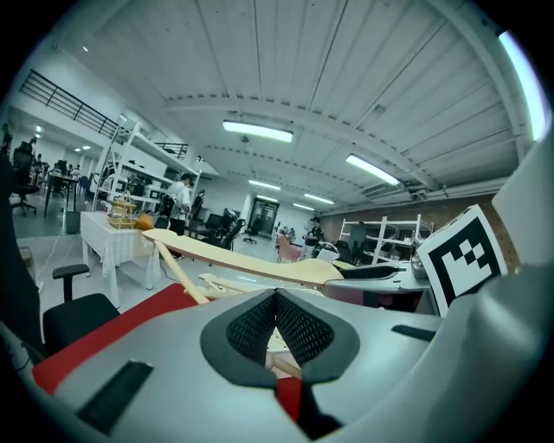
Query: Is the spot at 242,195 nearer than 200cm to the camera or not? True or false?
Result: False.
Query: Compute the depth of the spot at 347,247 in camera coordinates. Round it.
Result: 315cm.
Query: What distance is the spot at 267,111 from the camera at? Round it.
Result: 161cm.
